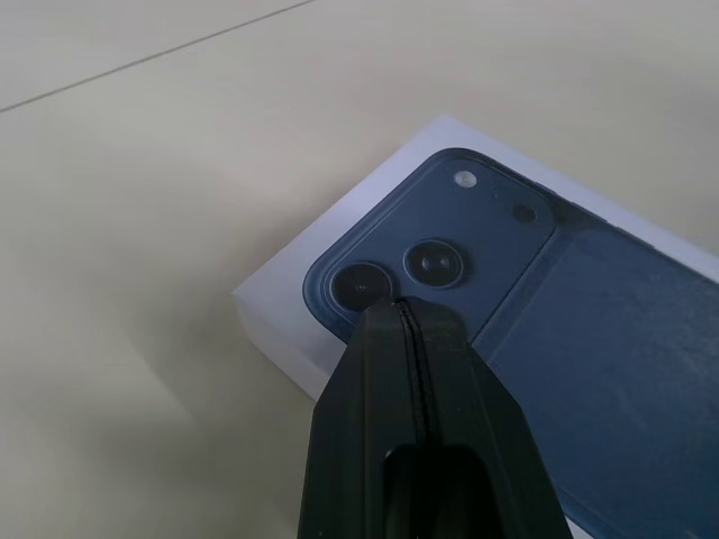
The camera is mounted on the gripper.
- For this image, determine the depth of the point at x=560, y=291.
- 4.7in
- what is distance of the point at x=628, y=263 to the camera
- 5.0in
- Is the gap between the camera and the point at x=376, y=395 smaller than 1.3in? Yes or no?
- no
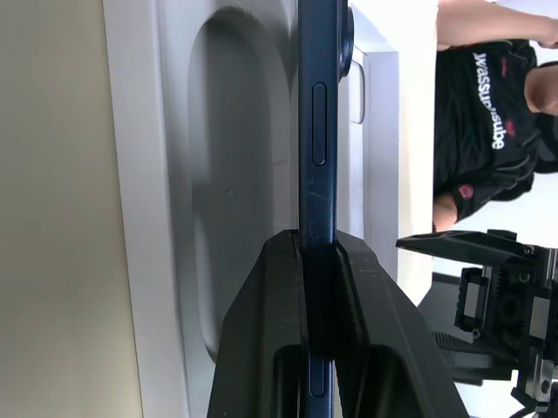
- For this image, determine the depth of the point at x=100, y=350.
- 3.8in
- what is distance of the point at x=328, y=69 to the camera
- 3.1in
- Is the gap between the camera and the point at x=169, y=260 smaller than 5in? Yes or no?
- yes
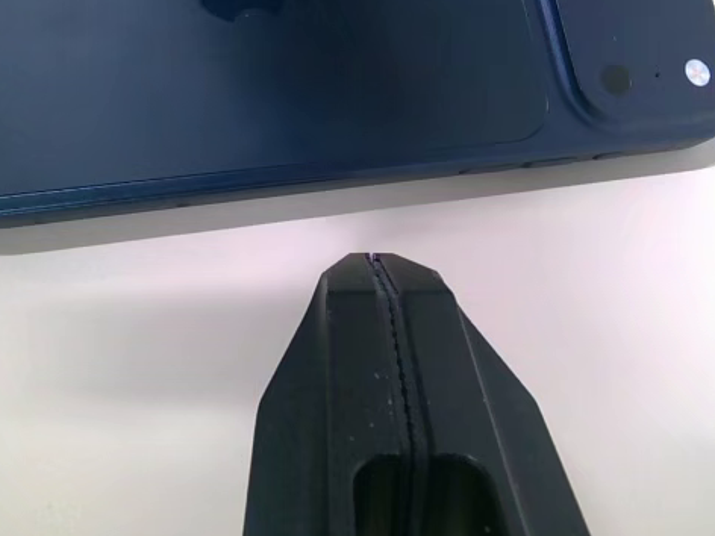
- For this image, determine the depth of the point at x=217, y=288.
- 4.4in
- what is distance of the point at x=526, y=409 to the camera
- 2.6in
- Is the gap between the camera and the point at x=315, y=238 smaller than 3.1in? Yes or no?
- no
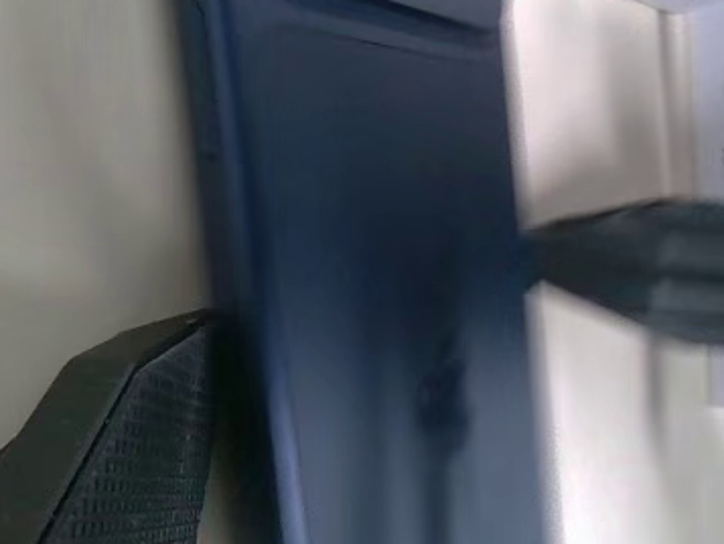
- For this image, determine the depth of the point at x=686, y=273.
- 5.7in
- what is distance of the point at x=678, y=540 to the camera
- 9.4in
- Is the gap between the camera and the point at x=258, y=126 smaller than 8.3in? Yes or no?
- yes
